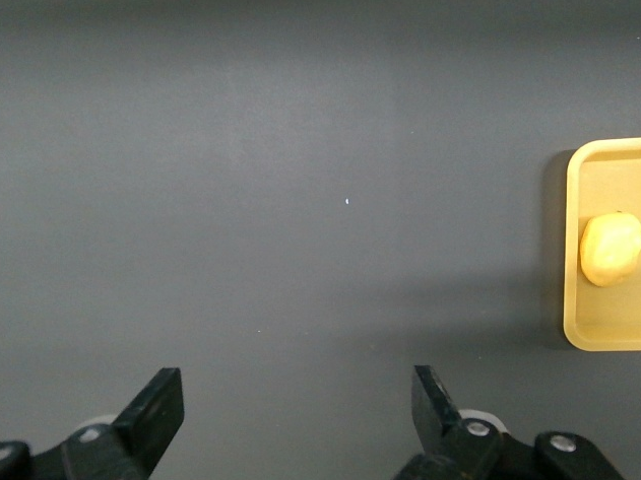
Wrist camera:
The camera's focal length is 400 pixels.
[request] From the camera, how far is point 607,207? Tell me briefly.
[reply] From where the picture was taken, point 607,207 is about 49.2 cm away.
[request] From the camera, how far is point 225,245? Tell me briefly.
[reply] From where the picture was taken, point 225,245 is about 53.9 cm away.
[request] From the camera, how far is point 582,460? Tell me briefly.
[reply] From where the picture was taken, point 582,460 is about 9.0 cm away.
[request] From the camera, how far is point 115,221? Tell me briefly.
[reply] From where the picture was taken, point 115,221 is about 54.8 cm away.
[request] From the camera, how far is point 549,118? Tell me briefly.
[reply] From where the picture was taken, point 549,118 is about 48.7 cm away.
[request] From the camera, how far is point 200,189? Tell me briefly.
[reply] From where the picture was taken, point 200,189 is about 53.2 cm away.
